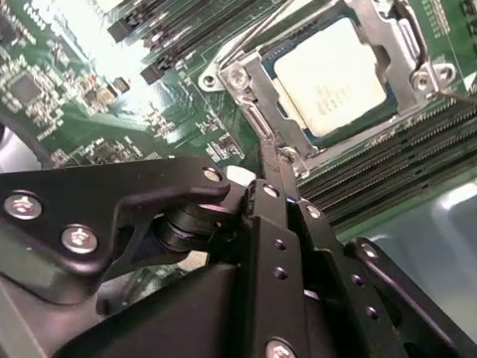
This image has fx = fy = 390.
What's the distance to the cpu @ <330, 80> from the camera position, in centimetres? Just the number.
17.6
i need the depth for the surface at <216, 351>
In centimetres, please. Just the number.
6.6
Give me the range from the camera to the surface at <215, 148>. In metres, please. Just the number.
0.201
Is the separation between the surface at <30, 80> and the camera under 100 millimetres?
no
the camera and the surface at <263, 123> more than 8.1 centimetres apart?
yes
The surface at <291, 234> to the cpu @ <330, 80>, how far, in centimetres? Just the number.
9.9
